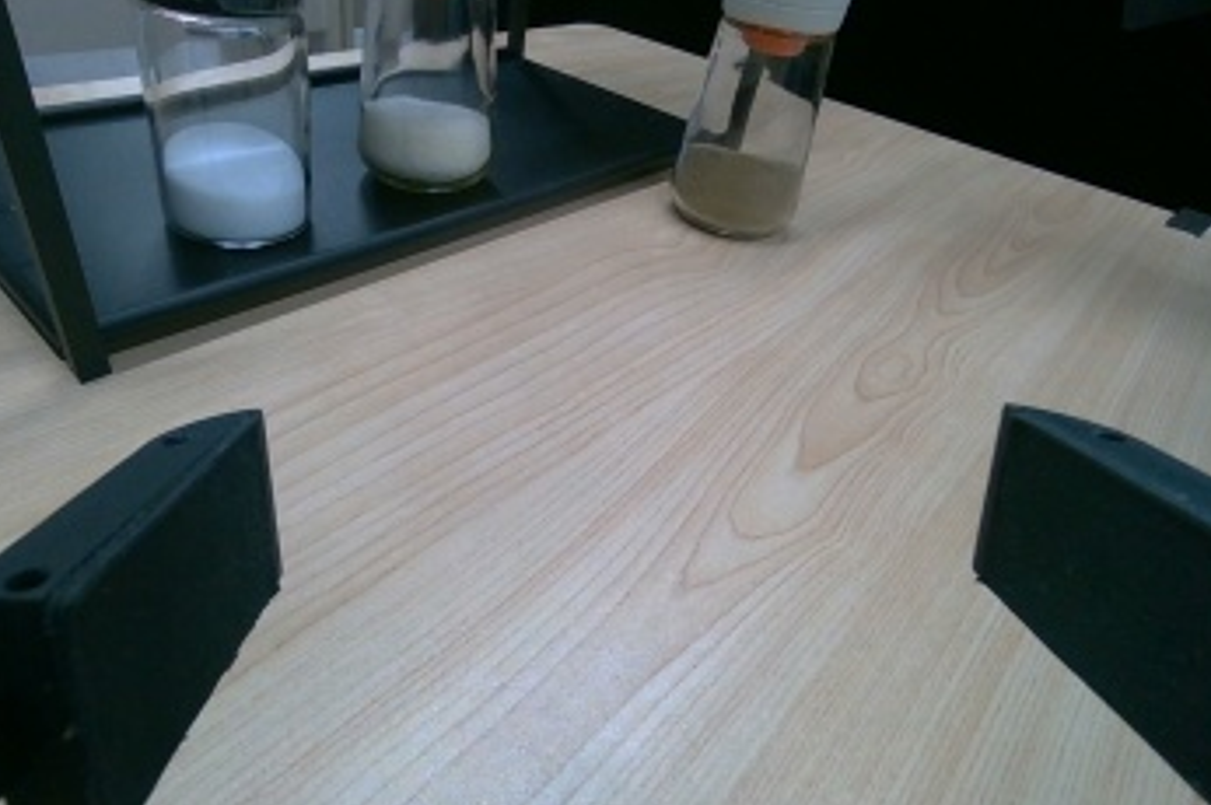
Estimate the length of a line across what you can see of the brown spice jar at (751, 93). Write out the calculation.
True size: about 5.5 cm
Opposite edges: (704, 81), (816, 111)
Apparent size = sqrt((816 - 704)^2 + (111 - 81)^2) = 116 px
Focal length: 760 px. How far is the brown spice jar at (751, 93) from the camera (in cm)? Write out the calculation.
Depth = focal length * true size / apparent size = 760 * 5.5 / 116 = 36.0 cm
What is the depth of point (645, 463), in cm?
24.1
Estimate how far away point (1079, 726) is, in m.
0.185
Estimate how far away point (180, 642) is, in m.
0.070
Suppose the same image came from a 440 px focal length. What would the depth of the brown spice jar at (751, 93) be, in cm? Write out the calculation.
Depth = focal length * true size / apparent size = 440 * 5.5 / 116 = 20.9 cm
